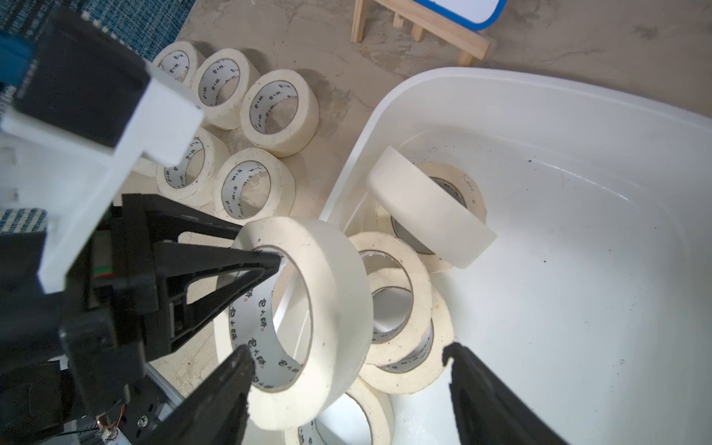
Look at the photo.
In this wrist-camera shot, is the storage box at [577, 269] to the right or the left of the tilted roll at [427, 208]?
Answer: right
Considering only vertical motion in the image, which direction moves the gripper toward the tilted roll at [427, 208]?
Answer: up
If the storage box at [577, 269] were pushed to the tilted roll at [427, 208], would it move closer to the viewer or farther from the viewer?
Answer: closer
